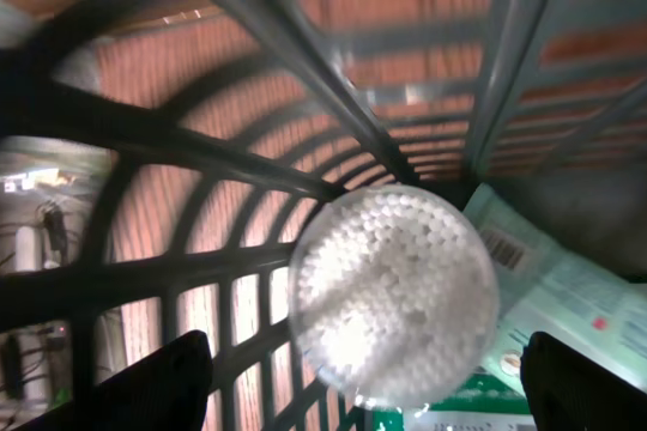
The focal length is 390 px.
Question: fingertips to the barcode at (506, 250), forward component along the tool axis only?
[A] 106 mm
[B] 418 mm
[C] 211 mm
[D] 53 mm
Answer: [A]

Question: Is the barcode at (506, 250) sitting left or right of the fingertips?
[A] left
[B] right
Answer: [B]

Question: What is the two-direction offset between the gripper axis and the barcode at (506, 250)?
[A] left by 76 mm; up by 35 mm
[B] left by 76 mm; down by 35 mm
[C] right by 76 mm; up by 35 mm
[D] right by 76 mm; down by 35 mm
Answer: [D]

